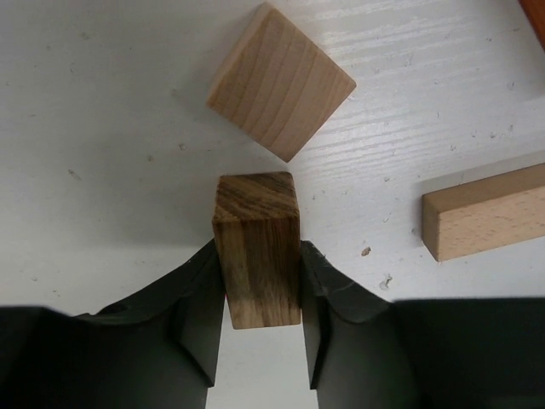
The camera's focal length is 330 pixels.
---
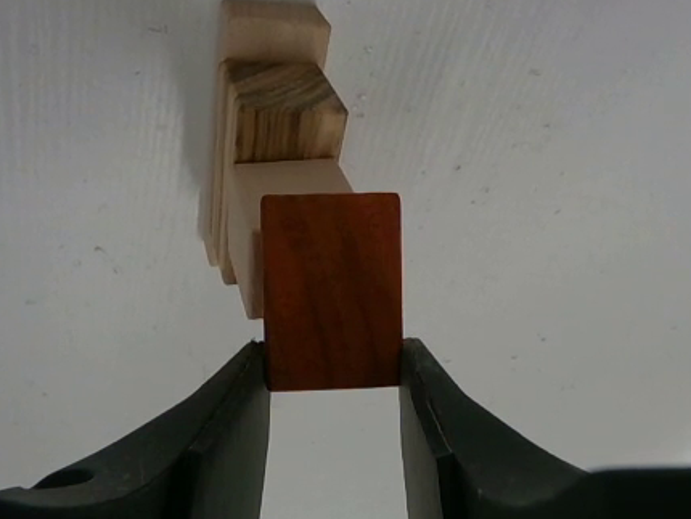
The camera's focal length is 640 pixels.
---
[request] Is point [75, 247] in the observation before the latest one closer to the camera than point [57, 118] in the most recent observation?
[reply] Yes.
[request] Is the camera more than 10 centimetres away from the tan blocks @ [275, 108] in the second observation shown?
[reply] Yes.
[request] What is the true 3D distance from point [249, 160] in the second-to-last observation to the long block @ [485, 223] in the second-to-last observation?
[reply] 10.4 centimetres.
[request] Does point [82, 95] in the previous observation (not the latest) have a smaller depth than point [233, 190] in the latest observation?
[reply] Yes.
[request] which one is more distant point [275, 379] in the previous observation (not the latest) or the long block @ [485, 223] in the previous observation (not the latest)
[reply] Point [275, 379] in the previous observation (not the latest).
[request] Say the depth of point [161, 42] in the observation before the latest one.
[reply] 10.4 centimetres.
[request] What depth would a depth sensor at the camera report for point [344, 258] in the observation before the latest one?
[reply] 16.4 centimetres.
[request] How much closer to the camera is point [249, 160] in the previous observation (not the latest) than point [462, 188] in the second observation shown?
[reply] 12.9 centimetres.
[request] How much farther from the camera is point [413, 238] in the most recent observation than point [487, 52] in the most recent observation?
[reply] 4.8 centimetres.
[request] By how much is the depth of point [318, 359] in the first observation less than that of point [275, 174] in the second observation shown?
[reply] 8.8 centimetres.
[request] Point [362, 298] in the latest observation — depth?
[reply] 13.6 centimetres.
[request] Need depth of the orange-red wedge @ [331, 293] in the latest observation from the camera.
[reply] 13.5 centimetres.
